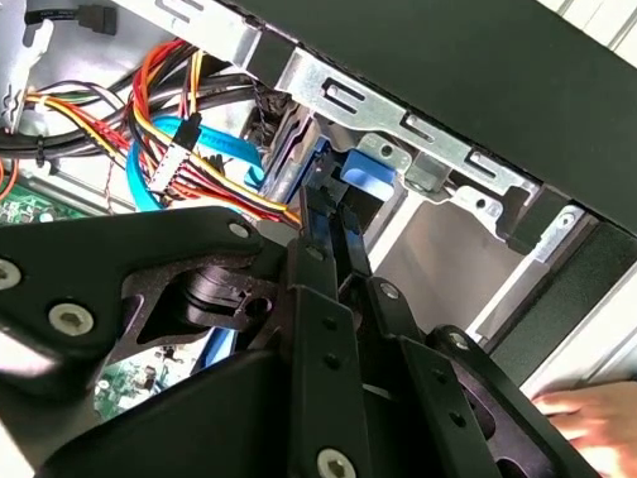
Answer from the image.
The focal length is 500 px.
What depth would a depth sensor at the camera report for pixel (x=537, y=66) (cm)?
13.1 cm
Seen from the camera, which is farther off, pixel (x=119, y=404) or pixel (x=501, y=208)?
pixel (x=119, y=404)
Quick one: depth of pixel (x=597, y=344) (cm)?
38.8 cm
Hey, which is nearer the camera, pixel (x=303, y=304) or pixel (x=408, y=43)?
pixel (x=303, y=304)
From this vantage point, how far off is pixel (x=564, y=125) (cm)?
13.8 cm
